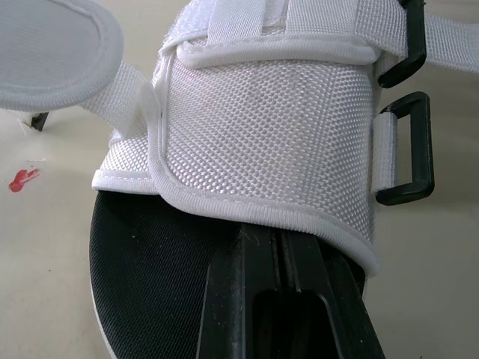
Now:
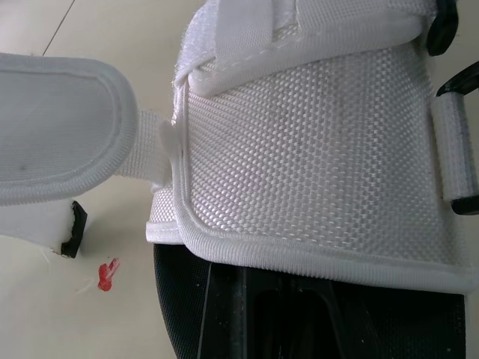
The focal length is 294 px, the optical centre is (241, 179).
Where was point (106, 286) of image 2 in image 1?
[16, 188]
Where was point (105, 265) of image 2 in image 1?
[25, 171]
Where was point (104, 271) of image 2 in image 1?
[21, 176]
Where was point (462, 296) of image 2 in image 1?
on the gripper
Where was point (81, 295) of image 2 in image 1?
out of view
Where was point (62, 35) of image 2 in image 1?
out of view
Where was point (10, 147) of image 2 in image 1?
out of view
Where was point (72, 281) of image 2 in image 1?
out of view
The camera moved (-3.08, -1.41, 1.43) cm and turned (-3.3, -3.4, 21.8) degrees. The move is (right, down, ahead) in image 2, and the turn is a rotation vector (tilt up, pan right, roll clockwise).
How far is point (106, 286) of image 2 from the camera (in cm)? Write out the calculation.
Match in image 1: (16, 188)
Lens distortion: small
Corrected for the turn = (16, 188) rotated by (3.3, 3.4, -21.8) degrees = (59, 247)
Parallax in x = 59 - 106 = -47 px
Pixels from centre = 59 - 241 = -182 px
Depth = (focal length * move right - pixels from centre * move ahead) / parallax = (294 * (-3.08) - (-182) * 1.43) / (-47) = (-905.52 - (-260.26)) / (-47) = -645.26 / (-47) = 13.7 cm
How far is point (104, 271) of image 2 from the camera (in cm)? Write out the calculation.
Match in image 1: (21, 176)
Lens distortion: small
Corrected for the turn = (21, 176) rotated by (3.3, 3.4, -21.8) degrees = (58, 235)
Parallax in x = 58 - 104 = -46 px
Pixels from centre = 58 - 241 = -183 px
Depth = (focal length * move right - pixels from centre * move ahead) / parallax = (294 * (-3.08) - (-183) * 1.43) / (-46) = (-905.52 - (-261.69)) / (-46) = -643.83 / (-46) = 14.0 cm
